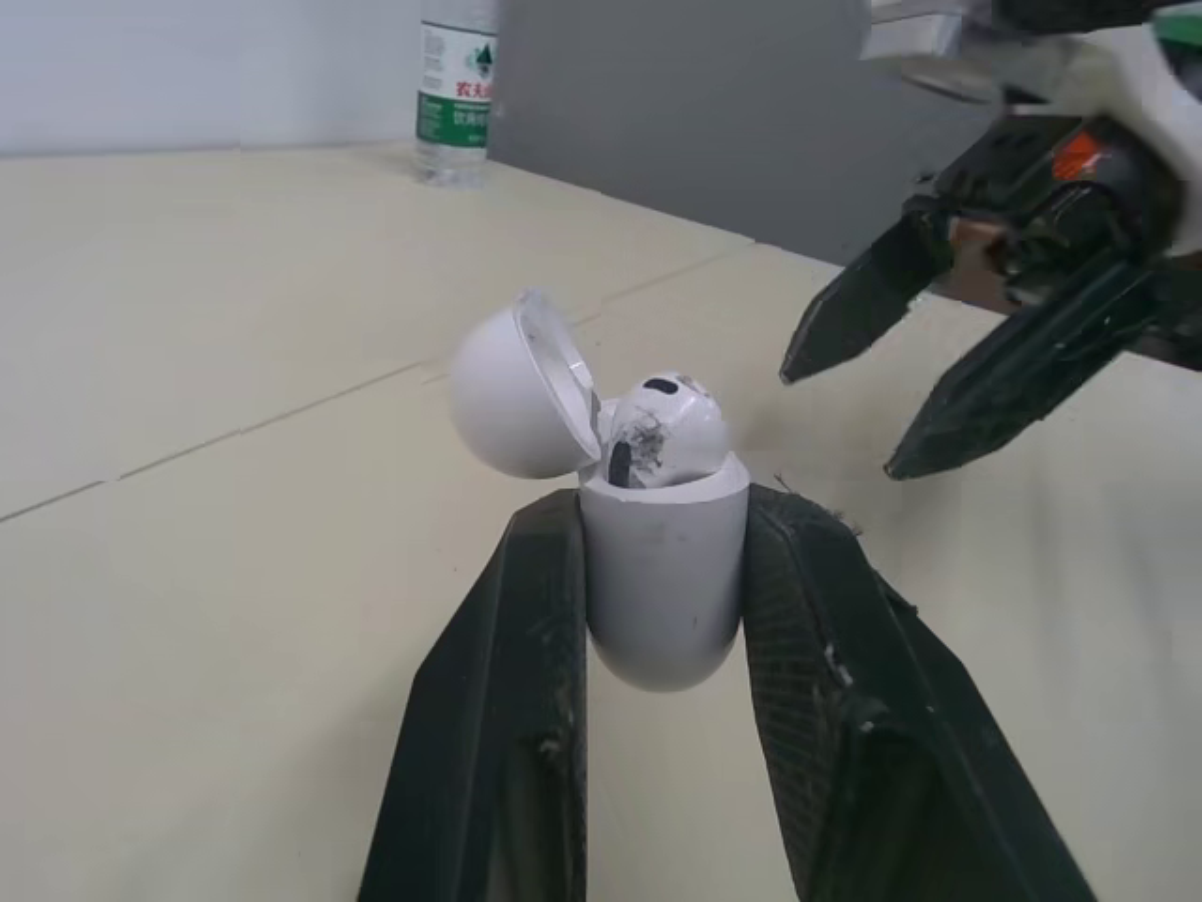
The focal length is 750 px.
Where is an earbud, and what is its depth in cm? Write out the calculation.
Position in the image: (669, 440)
Endpoints: (608, 439), (721, 420)
Size in the image = √((721 − 608)² + (439 − 420)²) = 115 px
Physical size ≈ 1.3 cm
Depth = focal length × physical size ÷ size in the image = 750 × 1.3 ÷ 115 = 8.5 cm
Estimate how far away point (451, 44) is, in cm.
59.9
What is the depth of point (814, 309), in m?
0.25
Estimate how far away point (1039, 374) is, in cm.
17.1
